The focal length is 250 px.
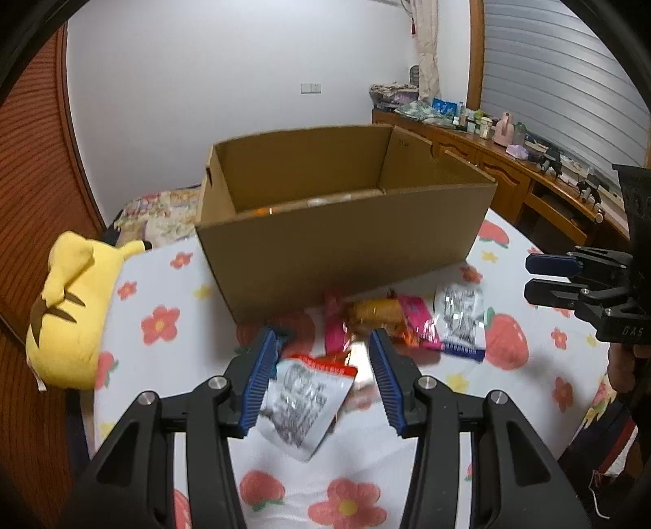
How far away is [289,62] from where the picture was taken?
4.605 feet

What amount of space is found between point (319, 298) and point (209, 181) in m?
0.164

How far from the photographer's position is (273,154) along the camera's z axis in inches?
13.68

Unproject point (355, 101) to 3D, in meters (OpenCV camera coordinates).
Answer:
(0.278, -1.486, 1.821)

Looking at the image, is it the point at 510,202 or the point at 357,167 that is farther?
the point at 510,202

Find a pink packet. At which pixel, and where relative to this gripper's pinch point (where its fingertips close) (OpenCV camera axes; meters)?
(415,321), offset (0.091, 0.015, 0.103)

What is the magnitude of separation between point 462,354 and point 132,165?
2201mm

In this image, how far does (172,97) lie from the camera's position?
1226mm

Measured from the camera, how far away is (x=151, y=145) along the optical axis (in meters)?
1.378

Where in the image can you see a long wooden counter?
[540, 183]

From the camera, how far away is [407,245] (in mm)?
237

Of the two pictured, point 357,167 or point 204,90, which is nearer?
point 357,167

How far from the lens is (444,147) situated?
4.520 feet

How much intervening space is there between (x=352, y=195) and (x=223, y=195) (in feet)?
0.740

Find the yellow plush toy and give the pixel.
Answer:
[73,309]

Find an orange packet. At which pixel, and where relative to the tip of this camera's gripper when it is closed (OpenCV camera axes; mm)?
(376,313), offset (45, 2, 80)

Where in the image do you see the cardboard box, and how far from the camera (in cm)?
(345, 239), 20.1 cm

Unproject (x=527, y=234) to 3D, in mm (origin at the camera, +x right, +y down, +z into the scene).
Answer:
(1304, -235, 1191)

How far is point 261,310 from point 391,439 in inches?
6.46

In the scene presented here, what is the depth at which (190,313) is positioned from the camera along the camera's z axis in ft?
0.811

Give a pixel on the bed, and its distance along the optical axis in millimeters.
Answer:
[171, 293], 266 millimeters

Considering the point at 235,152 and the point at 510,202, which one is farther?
the point at 510,202

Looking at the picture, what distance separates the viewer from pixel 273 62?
1.362 m
